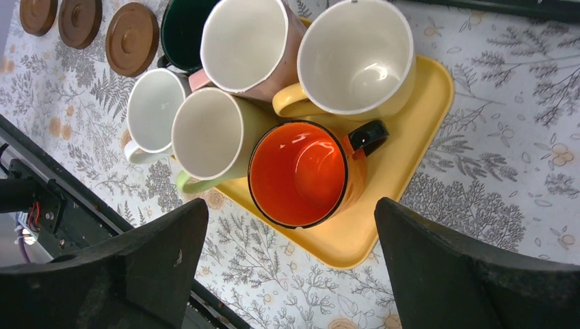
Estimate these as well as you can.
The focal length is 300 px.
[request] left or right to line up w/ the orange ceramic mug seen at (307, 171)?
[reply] right
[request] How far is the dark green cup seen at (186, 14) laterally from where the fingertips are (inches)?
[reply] 4.4 to the left
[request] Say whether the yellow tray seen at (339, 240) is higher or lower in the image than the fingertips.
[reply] lower
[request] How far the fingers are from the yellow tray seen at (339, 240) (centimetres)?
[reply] 17.6
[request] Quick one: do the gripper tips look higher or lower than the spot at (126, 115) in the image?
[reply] lower
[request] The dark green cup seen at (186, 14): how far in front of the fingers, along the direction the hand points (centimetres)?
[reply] 23.8
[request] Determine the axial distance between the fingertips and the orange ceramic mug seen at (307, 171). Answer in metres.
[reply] 0.118
